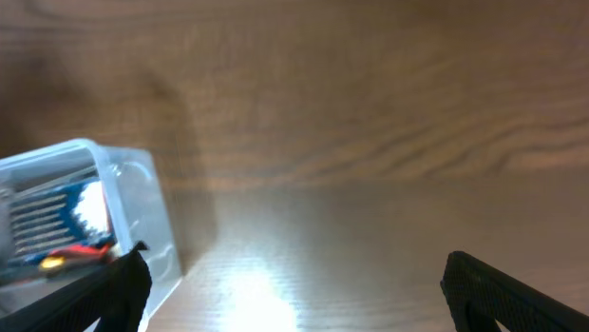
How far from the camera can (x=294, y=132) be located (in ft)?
1.110

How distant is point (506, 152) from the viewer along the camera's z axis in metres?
0.315

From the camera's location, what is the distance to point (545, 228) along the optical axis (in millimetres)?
316

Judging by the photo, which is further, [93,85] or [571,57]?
[93,85]

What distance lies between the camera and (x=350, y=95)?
0.329 m

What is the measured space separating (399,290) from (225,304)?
0.651ft

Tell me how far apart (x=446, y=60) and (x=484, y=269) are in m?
0.294

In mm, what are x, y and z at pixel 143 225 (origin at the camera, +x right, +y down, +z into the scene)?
(-149, 59, 303)

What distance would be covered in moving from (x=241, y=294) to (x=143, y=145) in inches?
8.19

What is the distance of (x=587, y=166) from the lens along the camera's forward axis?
308 mm

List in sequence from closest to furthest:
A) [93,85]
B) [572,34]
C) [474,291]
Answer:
[474,291], [572,34], [93,85]

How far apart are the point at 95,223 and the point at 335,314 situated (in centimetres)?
29.4

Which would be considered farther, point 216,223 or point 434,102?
point 216,223

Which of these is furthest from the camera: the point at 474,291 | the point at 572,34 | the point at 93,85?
the point at 93,85

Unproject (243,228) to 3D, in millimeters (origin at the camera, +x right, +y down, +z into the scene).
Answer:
(-58, 71, 352)

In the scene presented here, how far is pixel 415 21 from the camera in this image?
317mm

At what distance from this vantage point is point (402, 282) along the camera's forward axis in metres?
0.335

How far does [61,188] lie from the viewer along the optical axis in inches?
14.19

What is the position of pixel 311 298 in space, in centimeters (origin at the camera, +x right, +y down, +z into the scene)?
(1.9, 14.9, 34.8)

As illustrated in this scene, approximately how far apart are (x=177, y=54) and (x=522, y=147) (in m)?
0.384

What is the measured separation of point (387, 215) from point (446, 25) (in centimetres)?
20.6

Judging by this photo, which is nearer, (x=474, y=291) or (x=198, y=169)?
(x=474, y=291)

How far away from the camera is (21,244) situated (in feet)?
1.224
